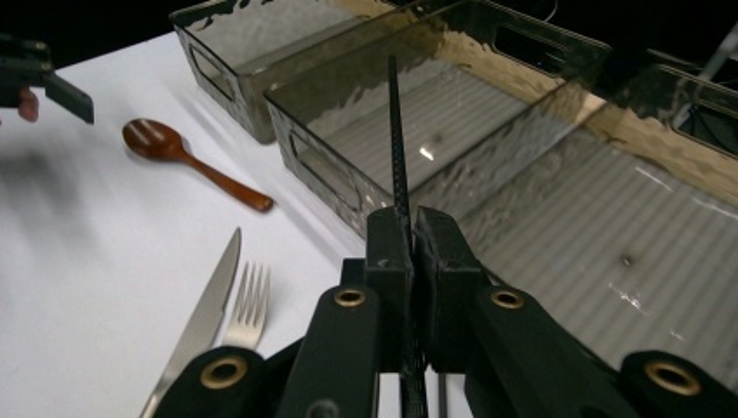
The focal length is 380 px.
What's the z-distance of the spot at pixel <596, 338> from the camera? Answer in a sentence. The spot at pixel <596, 338> has a depth from the camera of 9.4 inches.
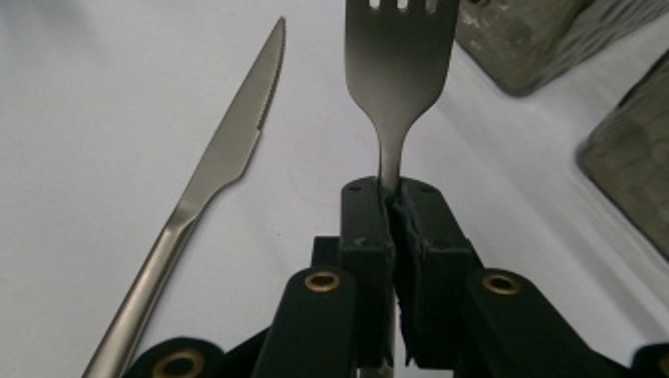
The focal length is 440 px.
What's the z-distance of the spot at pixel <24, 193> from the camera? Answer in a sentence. The spot at pixel <24, 193> has a depth from the camera of 8.0 inches.
